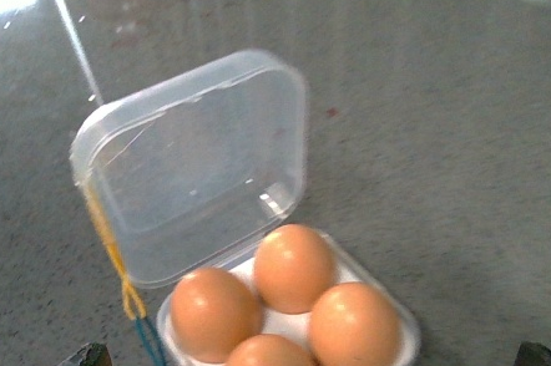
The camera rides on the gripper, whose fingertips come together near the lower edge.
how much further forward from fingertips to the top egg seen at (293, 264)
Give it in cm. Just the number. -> 12.3
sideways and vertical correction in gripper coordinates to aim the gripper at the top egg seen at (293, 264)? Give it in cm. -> right by 0.6 and down by 5.5
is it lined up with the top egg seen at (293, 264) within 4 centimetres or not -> no
